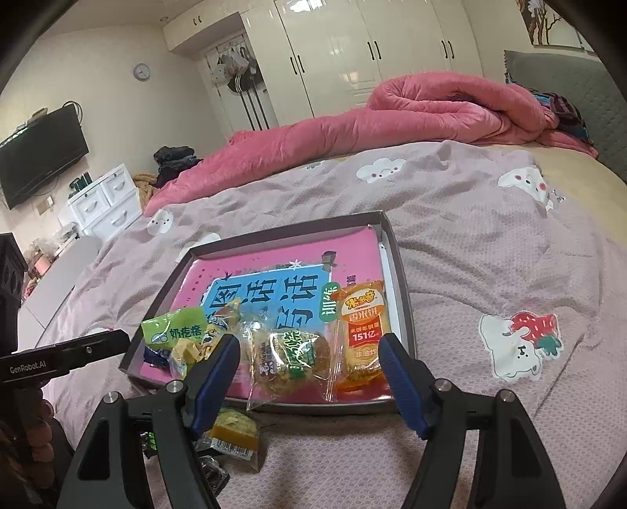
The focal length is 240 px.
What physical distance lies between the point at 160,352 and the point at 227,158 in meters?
0.742

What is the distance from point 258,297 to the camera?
26.8 centimetres

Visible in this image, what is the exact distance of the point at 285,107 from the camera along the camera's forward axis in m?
2.092

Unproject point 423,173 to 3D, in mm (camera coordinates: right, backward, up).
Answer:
(195, -360, 174)

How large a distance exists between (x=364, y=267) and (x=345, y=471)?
0.645 ft

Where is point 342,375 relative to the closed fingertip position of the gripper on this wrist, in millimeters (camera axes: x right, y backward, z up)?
(20, -21, -31)

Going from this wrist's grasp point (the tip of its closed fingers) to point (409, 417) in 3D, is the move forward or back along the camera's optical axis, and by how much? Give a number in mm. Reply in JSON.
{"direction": "back", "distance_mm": 58}

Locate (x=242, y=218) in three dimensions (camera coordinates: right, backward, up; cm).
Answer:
(-12.7, -42.9, 10.3)

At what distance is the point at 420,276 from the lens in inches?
8.79

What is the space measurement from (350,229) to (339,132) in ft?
1.542

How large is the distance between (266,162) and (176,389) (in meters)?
0.689

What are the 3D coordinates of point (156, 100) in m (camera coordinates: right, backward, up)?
(-1.609, -1.624, 1.820)

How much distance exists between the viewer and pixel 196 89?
2.165m

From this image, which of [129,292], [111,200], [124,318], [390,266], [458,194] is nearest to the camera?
[390,266]

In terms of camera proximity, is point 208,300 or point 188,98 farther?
point 188,98

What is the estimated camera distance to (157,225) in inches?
21.42

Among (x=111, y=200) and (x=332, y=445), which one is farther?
(x=111, y=200)

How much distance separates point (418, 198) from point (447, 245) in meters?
0.102

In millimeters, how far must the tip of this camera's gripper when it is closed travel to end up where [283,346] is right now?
35

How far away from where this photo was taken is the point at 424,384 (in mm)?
74

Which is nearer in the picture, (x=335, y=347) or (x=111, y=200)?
(x=335, y=347)

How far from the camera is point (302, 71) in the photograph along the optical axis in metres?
1.792

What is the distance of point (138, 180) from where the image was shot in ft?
4.571

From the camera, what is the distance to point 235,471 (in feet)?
0.430

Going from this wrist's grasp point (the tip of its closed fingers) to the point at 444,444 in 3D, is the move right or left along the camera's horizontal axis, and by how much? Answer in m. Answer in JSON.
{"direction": "right", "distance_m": 0.037}

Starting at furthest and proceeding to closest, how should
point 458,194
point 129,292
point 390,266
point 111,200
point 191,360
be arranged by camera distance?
point 111,200
point 129,292
point 458,194
point 390,266
point 191,360

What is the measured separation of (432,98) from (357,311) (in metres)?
0.878
